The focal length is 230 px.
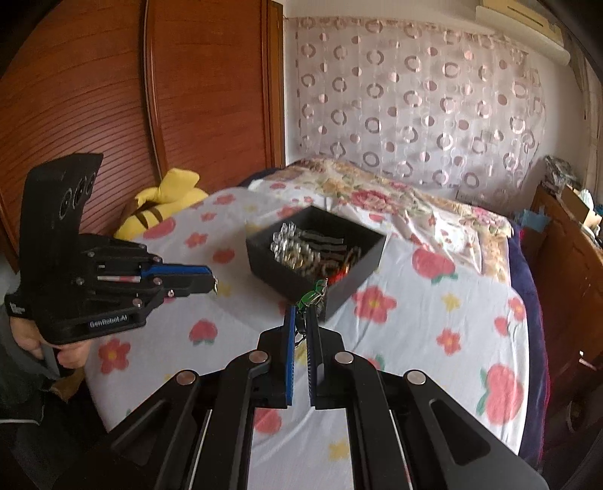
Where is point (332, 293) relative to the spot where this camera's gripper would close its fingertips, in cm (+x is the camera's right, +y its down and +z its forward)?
(3.0, 0.2, 9.2)

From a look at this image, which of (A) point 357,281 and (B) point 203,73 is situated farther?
(B) point 203,73

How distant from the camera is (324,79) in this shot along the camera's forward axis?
1.64 meters

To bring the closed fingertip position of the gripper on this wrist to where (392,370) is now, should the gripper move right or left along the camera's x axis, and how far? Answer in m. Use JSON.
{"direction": "right", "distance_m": 0.091}

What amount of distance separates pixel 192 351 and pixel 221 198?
37.8 centimetres

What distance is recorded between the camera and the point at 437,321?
24.0 cm

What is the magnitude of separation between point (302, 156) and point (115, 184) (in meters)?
1.91

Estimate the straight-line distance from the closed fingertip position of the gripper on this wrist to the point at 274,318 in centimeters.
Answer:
13.4

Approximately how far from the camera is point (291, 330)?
3.77 inches

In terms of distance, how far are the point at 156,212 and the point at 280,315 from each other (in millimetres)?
629

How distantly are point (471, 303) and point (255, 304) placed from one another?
0.964ft

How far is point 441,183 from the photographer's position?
167.0 cm

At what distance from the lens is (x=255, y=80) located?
97.8 cm

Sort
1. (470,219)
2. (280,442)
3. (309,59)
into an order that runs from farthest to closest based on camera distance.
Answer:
(309,59) > (470,219) > (280,442)

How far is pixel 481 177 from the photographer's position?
140.8 cm

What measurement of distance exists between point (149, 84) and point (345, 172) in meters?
1.13

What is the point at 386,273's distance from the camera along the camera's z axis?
1.017ft

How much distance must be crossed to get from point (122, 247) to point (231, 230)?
9.50 inches

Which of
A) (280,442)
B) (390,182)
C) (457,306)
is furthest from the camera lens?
(390,182)

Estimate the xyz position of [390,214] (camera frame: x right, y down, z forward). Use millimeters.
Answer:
(401, -177, 969)

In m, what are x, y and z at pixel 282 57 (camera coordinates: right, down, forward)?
(-0.168, -1.871, 1.617)

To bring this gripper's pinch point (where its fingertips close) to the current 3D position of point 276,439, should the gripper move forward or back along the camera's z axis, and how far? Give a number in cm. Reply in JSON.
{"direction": "forward", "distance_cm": 2.1}

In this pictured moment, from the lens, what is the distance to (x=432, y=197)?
1124 mm

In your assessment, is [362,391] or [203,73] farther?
[203,73]

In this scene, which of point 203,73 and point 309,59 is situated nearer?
point 203,73

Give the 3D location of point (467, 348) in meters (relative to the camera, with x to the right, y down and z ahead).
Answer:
(0.198, 0.111, 0.205)

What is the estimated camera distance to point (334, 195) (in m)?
1.09
